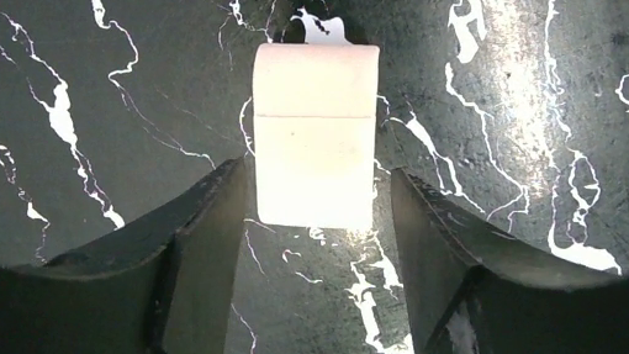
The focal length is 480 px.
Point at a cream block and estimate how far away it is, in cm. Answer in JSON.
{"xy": [313, 133], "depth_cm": 16.9}
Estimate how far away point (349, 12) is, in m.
0.190
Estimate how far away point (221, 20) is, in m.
0.195
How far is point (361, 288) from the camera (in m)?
0.223
